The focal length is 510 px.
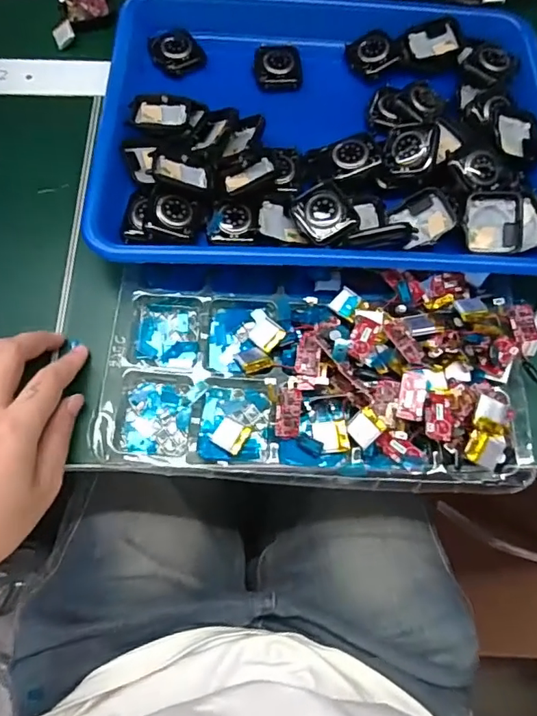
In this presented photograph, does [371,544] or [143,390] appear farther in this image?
[371,544]

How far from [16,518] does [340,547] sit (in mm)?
267

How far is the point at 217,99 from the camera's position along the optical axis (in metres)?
0.391

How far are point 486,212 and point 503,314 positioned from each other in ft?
0.231

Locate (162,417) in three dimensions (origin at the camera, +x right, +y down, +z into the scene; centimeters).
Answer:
(-6.6, 3.7, 32.2)

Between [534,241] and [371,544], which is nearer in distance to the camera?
[534,241]

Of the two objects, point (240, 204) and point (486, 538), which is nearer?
point (240, 204)

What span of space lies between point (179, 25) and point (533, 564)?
31.06 inches

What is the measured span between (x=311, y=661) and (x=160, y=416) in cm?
21.4

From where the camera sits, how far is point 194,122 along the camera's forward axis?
36.1 cm

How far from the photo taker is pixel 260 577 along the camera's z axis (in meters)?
0.480

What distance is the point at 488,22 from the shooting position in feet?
1.304

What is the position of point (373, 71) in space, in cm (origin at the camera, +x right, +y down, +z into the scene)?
(8.2, -22.5, 39.3)

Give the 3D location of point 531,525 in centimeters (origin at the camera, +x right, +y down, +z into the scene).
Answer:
(41.3, 26.3, 82.4)

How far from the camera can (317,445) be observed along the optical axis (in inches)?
12.33

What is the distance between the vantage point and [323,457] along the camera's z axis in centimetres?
32.0

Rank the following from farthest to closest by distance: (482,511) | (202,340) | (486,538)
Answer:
(482,511)
(486,538)
(202,340)

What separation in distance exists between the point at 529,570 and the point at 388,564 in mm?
435

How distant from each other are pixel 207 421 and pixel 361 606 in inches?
8.78

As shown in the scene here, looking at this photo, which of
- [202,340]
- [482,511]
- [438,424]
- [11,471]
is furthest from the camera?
[482,511]

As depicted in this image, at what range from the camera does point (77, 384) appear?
0.324 m

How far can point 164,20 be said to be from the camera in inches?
15.68

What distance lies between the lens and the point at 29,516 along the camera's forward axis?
0.910 ft
